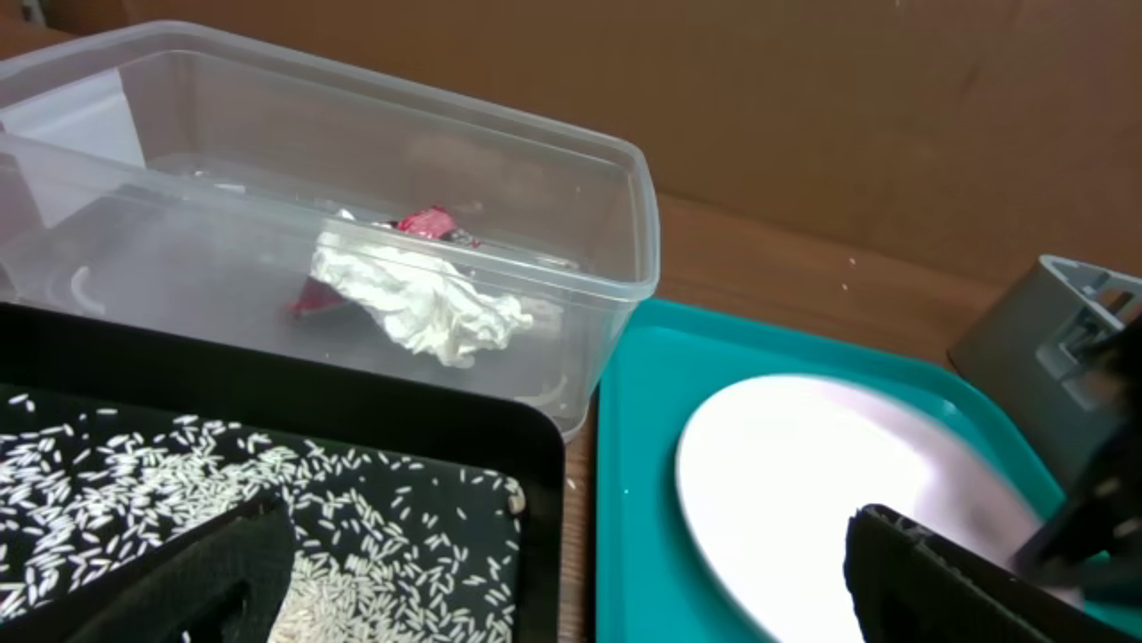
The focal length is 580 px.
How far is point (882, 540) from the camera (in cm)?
8.6
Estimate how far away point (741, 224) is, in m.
0.599
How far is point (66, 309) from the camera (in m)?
0.280
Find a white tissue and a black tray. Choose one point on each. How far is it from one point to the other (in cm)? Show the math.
White tissue: pixel (446, 320), depth ~ 27.3 cm
Black tray: pixel (77, 356), depth ~ 24.7 cm
Difference across the image ~ 15.5 cm
Depth difference = 27.3 - 24.7 = 2.6 cm
Straight-line distance = sqrt(difference across the image**2 + depth difference**2) = sqrt(15.5**2 + 2.6**2) = 15.7 cm
